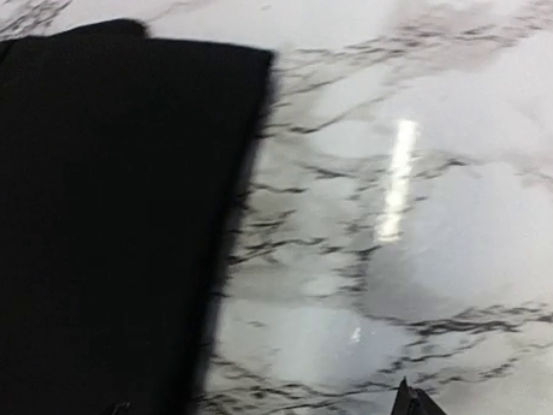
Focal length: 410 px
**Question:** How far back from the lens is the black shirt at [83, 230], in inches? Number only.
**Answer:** 5.4

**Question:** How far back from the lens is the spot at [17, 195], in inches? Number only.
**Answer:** 5.7

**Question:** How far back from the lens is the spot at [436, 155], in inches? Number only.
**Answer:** 4.8

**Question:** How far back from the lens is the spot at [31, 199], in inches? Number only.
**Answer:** 5.6

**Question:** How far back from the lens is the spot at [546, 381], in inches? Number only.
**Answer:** 4.0

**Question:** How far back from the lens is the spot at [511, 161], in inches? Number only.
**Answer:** 4.5

